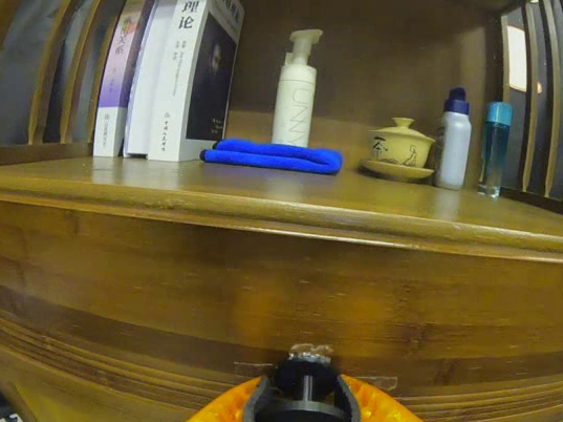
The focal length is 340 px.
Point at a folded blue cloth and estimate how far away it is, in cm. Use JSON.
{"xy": [274, 154], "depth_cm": 32.6}
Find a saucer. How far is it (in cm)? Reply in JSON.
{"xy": [397, 172], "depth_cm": 35.7}
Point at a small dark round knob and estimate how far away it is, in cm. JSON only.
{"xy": [302, 410], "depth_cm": 11.2}
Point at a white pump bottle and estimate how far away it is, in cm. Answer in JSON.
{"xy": [296, 92], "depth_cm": 34.5}
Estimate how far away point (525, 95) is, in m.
0.35
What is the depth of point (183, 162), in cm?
31.2
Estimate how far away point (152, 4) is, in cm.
26.6
